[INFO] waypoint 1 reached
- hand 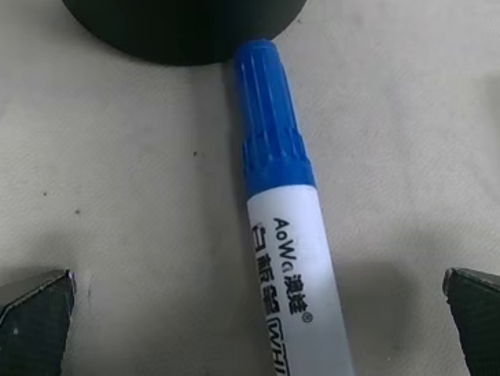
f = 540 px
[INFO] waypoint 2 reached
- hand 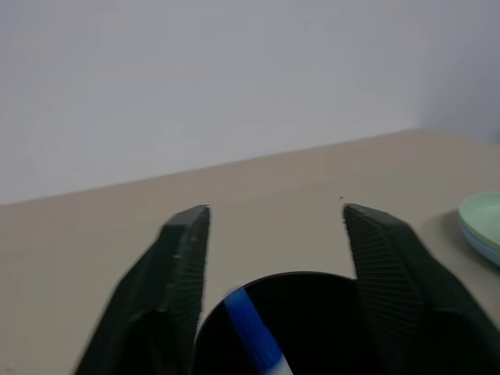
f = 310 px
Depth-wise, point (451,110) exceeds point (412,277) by 78.7 cm.
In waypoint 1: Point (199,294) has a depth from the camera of 10.4 cm.
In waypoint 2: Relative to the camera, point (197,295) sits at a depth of 8.2 cm.
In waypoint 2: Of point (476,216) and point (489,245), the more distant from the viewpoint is point (476,216).
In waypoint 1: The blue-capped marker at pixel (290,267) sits 9.5 cm from the camera.
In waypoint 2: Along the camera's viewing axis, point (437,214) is 39.3 cm out.
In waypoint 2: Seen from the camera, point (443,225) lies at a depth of 36.9 cm.
